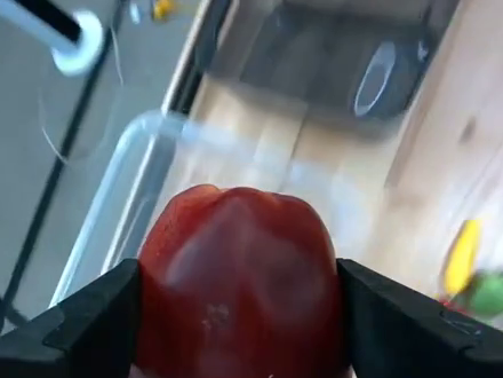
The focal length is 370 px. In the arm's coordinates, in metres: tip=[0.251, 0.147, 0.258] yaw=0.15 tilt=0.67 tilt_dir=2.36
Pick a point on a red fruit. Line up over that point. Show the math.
Red fruit: pixel (242, 353)
Going straight down, the gripper lands at: (238, 274)
Offset right in the picture ~ 0.008 m
Offset up in the picture ~ -0.018 m
Picture right, in the arm's axes = (cos(yaw), sin(yaw)) = (cos(0.15), sin(0.15)) = (0.989, 0.149)
Picture up, in the arm's axes = (-sin(yaw), cos(yaw)) = (-0.149, 0.989)
Move = offset right * picture right + offset up * picture up = 0.008 * (0.989, 0.149) + (-0.018) * (-0.149, 0.989) = (0.011, -0.017) m
Goal = tip + move = (0.251, 0.147) + (0.011, -0.017) = (0.262, 0.130) m
Length of the move = sqrt(0.011**2 + (-0.017)**2) = 0.02025 m
Already lined up (within 0.02 m)? 0.02025 >= 0.02, so no
